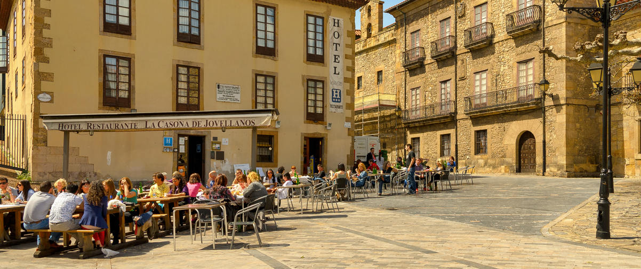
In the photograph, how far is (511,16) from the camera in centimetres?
2844

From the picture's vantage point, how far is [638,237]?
8945 mm

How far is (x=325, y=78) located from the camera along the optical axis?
23.6m

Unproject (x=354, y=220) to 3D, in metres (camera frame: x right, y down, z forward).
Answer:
(0.69, 1.77, 11.50)

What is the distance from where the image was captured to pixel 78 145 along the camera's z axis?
728 inches

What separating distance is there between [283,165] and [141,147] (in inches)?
223

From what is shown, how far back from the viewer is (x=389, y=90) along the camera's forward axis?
126ft

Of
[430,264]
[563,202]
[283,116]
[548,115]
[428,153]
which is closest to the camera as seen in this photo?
[430,264]

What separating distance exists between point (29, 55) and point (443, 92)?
22.5 metres

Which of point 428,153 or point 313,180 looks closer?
point 313,180

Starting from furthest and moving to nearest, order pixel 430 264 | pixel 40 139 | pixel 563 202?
pixel 40 139
pixel 563 202
pixel 430 264

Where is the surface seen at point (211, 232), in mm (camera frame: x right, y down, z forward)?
(-2071, 1858, 10656)

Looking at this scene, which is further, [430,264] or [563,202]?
[563,202]

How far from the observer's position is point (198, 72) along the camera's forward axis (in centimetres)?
2089

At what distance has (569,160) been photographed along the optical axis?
25.7m

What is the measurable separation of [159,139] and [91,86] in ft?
9.50

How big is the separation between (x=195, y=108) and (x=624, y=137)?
62.1 ft

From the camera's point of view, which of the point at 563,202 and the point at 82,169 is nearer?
the point at 563,202

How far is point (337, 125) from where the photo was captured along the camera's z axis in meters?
23.9

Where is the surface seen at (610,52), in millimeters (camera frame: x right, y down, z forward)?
(7306, -2073, 14117)

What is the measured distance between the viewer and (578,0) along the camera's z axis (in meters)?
25.9

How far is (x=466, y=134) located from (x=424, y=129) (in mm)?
3687

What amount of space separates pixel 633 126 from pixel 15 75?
1042 inches
